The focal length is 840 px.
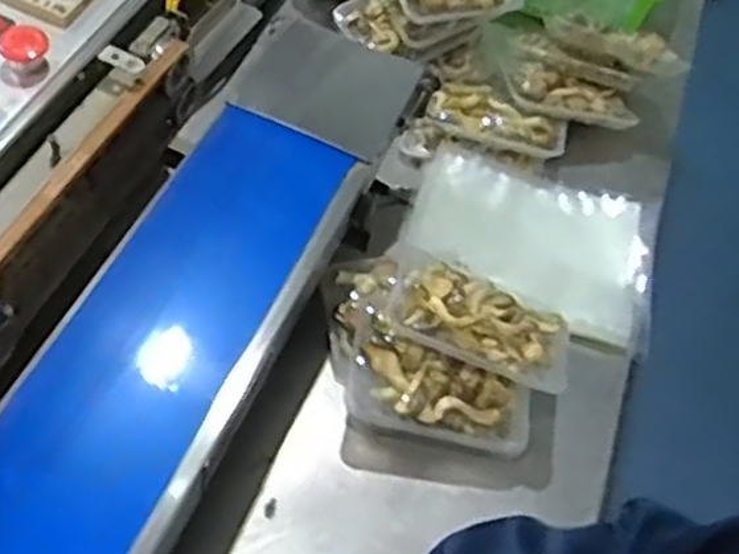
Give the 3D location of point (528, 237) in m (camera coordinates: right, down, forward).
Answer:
(0.167, -0.046, 0.947)

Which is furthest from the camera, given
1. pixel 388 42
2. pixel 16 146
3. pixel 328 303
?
pixel 388 42

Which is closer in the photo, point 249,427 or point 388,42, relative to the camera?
point 249,427

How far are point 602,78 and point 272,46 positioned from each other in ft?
1.436

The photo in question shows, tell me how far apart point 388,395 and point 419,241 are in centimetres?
22.2

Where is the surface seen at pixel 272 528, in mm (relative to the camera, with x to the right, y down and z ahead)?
(-86, 215, 742)

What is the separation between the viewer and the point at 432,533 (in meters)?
0.783

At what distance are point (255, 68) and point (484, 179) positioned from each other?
0.945 feet

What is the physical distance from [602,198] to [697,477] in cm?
114.6

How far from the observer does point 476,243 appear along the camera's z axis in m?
0.930

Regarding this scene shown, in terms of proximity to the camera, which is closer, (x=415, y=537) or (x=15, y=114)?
(x=15, y=114)

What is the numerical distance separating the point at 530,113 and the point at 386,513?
1.581 ft

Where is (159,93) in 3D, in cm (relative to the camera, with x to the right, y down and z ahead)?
(-18.7, -16.4, 71.5)

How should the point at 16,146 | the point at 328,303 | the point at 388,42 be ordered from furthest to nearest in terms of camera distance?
1. the point at 388,42
2. the point at 328,303
3. the point at 16,146

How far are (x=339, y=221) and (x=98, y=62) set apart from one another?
0.255 metres

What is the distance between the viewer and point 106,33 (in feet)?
2.194

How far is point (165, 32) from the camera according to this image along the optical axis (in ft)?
2.360

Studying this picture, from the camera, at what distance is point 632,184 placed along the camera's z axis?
1005 mm

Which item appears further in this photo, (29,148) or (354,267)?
(354,267)

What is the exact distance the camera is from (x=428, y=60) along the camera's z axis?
1.035 metres

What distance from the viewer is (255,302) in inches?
30.14

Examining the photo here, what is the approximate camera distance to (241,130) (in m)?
0.768

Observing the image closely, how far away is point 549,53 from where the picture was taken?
105.3 cm
